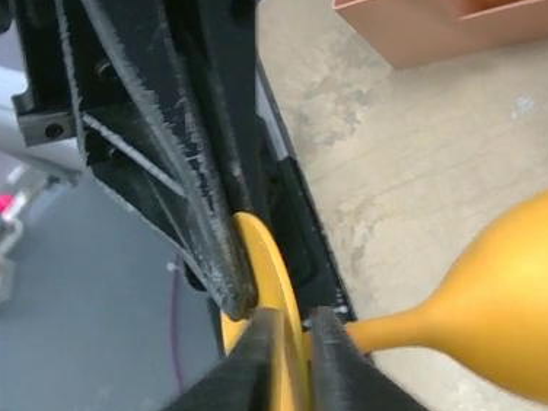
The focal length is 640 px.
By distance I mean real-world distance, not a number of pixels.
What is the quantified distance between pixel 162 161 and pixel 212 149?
19 millimetres

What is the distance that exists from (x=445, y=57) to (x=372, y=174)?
0.11m

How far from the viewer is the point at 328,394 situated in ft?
0.30

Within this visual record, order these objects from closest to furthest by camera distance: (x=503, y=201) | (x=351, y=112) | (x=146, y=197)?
(x=146, y=197) < (x=503, y=201) < (x=351, y=112)

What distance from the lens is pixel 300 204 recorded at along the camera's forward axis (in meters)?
0.55

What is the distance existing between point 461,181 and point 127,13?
343 millimetres

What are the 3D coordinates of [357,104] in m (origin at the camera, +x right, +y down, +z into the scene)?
(0.073, -0.088, 0.558)

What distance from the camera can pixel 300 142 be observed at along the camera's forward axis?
1.932 ft

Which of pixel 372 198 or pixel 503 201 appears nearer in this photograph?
pixel 503 201

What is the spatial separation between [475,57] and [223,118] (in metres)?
0.37

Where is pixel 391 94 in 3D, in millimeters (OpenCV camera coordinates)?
(99, -93, 536)

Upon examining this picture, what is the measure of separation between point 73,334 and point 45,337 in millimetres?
59

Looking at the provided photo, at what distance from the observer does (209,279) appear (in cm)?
18.0

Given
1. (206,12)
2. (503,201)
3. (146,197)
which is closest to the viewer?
(206,12)

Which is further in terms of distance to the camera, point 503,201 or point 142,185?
point 503,201

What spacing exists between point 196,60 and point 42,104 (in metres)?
0.06

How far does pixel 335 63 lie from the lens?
1.963 feet

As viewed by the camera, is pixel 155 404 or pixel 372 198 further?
pixel 155 404

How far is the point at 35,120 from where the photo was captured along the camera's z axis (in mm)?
204

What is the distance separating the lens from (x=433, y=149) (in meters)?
0.48

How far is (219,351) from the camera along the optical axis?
0.55 metres

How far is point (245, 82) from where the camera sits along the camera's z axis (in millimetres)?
174

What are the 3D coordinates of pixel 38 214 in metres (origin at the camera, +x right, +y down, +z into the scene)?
(-0.321, 0.014, 0.879)
